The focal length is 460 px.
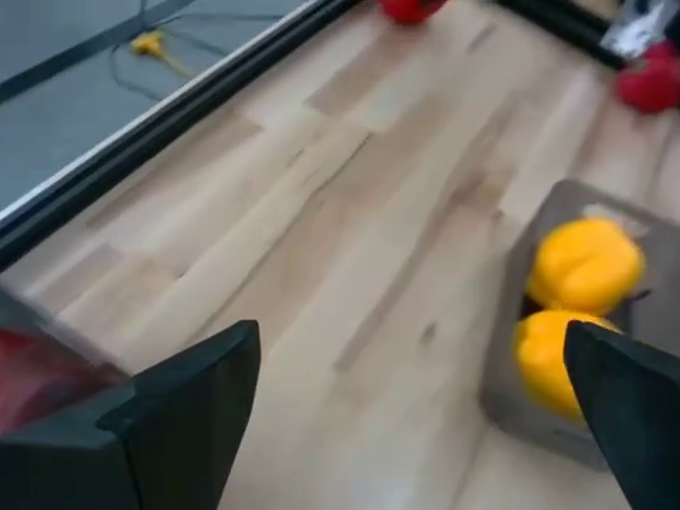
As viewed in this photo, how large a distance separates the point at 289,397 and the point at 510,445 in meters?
0.17

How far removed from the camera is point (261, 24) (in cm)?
179.2

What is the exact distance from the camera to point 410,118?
1.577ft

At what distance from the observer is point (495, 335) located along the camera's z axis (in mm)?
367

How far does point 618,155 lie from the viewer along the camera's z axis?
19.84 inches

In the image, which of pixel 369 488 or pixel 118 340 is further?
pixel 118 340

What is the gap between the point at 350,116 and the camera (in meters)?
0.47

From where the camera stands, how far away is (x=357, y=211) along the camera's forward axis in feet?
1.35

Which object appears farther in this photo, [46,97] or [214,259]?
[46,97]

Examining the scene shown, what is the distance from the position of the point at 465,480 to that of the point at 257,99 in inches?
15.04

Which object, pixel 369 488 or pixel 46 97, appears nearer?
pixel 369 488

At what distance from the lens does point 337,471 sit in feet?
1.00

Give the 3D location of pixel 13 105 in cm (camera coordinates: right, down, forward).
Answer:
(-97.7, -44.9, 144.5)

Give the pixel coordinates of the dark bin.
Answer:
(2, 390)

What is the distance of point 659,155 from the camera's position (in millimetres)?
516

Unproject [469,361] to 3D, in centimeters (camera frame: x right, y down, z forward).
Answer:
(10.3, 8.4, 35.5)

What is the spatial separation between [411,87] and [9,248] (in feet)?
1.31

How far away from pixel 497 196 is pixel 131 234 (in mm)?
331
